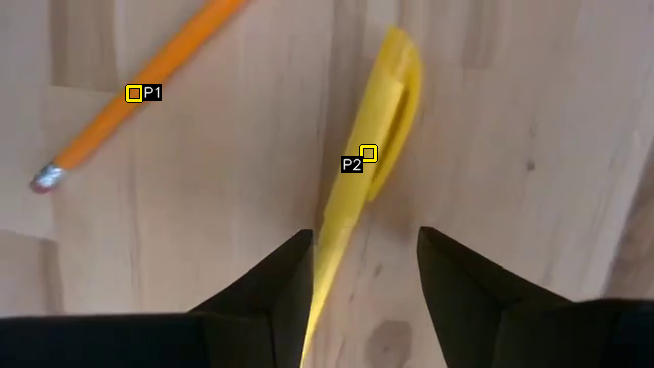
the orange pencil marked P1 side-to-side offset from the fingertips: left: 8 cm
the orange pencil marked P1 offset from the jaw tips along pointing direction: 3 cm
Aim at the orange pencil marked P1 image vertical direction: up
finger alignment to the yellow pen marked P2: right: 0 cm, up: 3 cm
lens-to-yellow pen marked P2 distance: 10 cm
